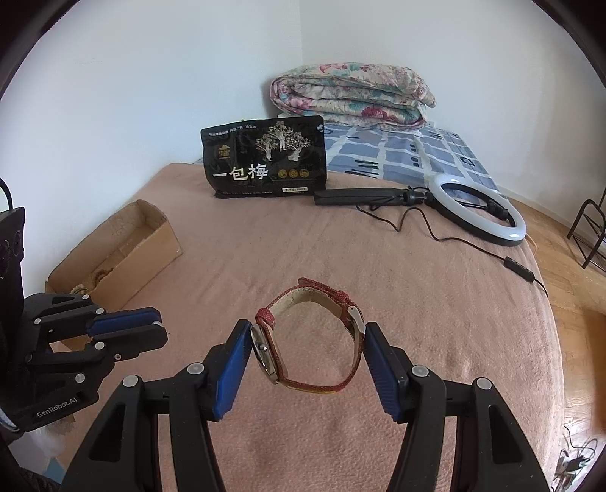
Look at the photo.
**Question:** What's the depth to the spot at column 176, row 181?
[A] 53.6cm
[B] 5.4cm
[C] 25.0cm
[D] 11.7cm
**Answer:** [A] 53.6cm

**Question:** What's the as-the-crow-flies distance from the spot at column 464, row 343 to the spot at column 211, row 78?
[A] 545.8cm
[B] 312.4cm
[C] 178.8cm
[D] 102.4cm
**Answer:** [D] 102.4cm

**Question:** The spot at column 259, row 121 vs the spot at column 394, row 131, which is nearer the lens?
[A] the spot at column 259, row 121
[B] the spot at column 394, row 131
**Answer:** [A] the spot at column 259, row 121

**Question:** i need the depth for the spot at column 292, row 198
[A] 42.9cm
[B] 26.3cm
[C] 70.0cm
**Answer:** [A] 42.9cm

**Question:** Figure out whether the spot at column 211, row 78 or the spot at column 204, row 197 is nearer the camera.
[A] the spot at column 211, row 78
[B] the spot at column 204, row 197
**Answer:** [B] the spot at column 204, row 197

